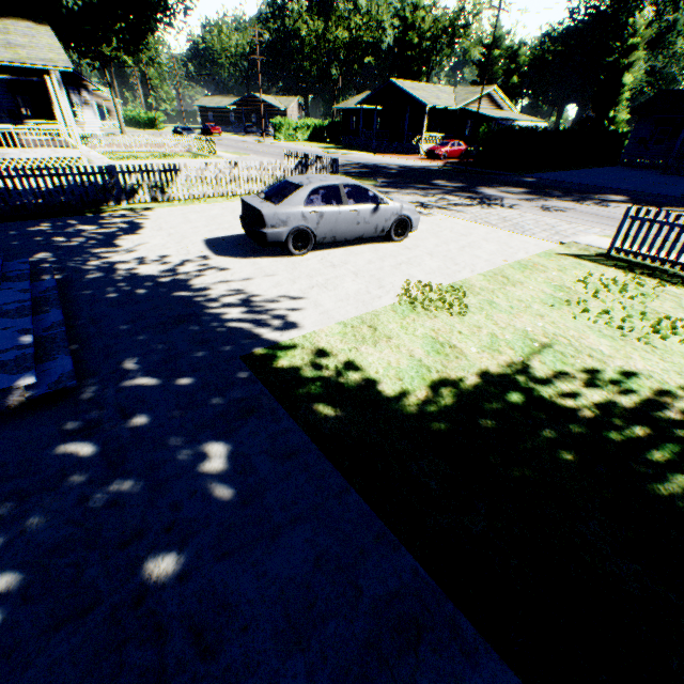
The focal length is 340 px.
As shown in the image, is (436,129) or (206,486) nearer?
(206,486)

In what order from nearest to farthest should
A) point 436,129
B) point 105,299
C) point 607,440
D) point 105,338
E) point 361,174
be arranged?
1. point 607,440
2. point 105,338
3. point 105,299
4. point 361,174
5. point 436,129

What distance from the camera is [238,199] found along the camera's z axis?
1393cm

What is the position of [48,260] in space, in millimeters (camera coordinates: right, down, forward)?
(-6477, -1805, 7551)

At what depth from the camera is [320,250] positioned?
347 inches

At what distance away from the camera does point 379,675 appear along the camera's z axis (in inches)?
81.5

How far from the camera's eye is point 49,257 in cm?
772

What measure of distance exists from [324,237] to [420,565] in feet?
24.1

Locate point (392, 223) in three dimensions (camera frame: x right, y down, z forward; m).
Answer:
(1.37, -3.19, 9.24)

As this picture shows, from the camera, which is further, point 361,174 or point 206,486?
point 361,174

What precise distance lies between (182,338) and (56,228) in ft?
25.8

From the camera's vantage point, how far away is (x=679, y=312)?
6504mm

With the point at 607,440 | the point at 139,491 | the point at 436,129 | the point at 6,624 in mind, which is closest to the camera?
the point at 6,624

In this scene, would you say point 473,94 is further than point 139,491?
Yes

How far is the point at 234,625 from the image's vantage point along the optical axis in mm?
2248

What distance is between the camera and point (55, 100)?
71.5ft

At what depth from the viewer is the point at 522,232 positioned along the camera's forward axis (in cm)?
1109

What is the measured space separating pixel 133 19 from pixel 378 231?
1169 inches

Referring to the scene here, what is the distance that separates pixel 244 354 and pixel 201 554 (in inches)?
105

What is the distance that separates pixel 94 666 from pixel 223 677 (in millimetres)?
786

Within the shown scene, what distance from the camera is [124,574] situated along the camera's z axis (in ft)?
8.12

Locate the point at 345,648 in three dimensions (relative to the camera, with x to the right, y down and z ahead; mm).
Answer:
(24, 1946, 2174)

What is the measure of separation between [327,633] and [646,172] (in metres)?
42.9
